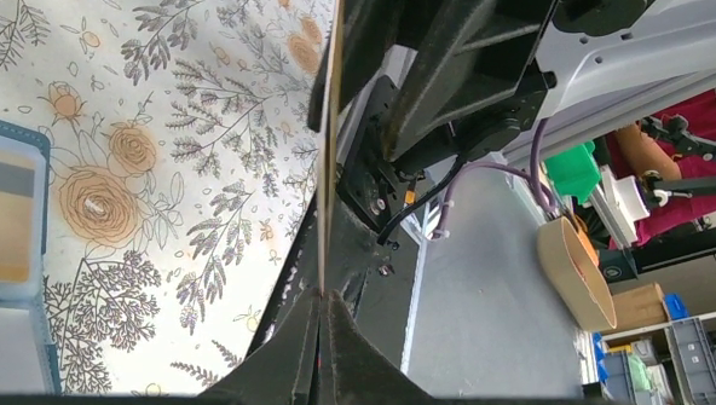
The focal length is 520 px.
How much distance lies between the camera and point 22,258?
19.2cm

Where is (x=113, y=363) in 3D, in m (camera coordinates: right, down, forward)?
(-0.107, 0.070, 0.216)

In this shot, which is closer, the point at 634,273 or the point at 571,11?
the point at 571,11

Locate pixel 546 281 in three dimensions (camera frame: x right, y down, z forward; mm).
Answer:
(272, 115, 762)

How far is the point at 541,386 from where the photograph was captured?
1.956 feet

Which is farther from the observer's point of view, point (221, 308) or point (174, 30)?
point (174, 30)

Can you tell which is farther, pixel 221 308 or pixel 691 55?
pixel 691 55

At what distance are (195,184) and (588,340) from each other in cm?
73.5

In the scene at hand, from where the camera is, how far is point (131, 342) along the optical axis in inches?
8.92

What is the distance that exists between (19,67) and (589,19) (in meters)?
0.289

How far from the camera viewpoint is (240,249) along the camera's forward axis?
0.995 ft

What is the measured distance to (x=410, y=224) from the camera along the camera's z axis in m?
0.479

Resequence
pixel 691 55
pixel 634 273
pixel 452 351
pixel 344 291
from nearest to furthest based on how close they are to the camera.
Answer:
pixel 344 291, pixel 691 55, pixel 452 351, pixel 634 273

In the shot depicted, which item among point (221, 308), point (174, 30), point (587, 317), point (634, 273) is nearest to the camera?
point (221, 308)

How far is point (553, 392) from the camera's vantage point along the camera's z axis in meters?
0.621

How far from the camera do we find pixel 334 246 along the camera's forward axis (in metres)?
0.377

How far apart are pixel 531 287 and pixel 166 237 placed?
552 millimetres

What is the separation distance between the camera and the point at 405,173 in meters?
0.473

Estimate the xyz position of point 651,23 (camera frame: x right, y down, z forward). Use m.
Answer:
(0.208, -0.127, 0.386)

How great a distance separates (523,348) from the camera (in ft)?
1.944

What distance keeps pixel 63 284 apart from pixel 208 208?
98 millimetres

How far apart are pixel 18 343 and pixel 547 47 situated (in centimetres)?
38.1

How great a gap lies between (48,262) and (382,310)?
0.787 ft
